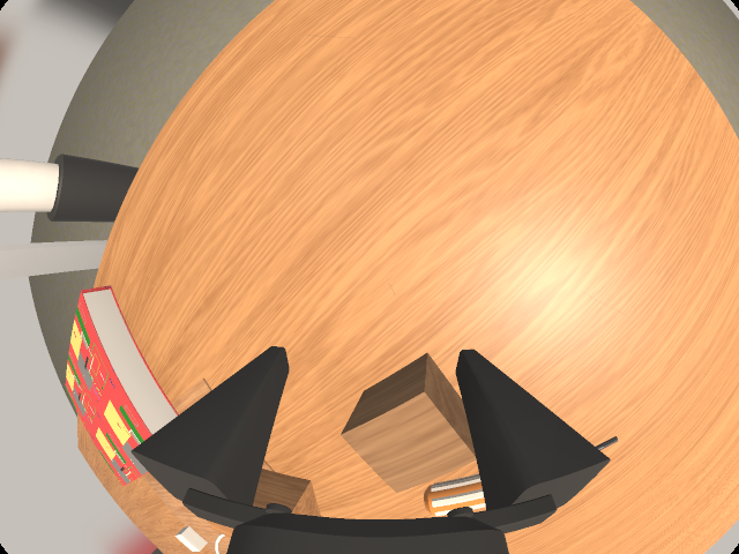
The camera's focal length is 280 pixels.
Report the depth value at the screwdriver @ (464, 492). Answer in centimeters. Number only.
11.2
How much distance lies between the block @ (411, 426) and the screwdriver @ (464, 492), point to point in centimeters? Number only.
7.1
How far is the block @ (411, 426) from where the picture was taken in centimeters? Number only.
9.0
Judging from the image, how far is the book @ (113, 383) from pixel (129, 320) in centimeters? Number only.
5.6
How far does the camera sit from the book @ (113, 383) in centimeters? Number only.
14.5
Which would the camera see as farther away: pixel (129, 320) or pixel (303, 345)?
pixel (129, 320)
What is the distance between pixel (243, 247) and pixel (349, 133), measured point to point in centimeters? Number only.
8.1
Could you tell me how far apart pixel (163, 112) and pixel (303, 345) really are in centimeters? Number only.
184.2
